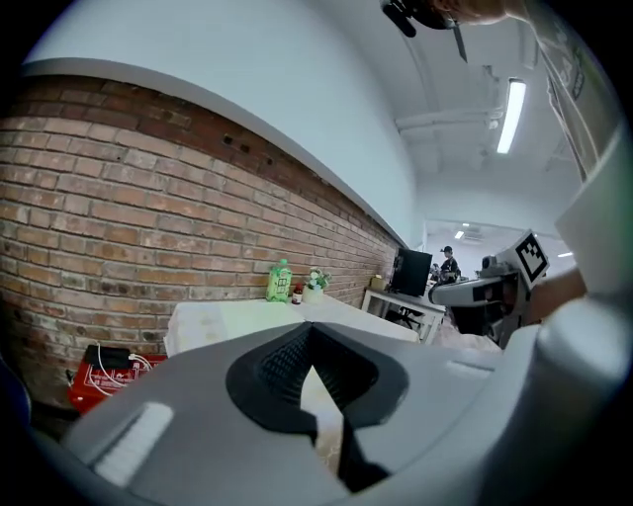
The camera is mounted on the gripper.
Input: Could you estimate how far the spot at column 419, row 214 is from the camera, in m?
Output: 2.747 meters or so.
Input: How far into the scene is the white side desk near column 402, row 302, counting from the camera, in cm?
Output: About 125.7 centimeters from the camera.
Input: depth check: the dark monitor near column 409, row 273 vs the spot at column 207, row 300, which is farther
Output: I'd go with the dark monitor near column 409, row 273.
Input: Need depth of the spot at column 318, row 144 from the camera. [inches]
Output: It's about 23.2 inches away.
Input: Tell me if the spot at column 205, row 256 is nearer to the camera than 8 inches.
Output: no
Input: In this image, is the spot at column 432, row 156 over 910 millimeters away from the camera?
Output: yes
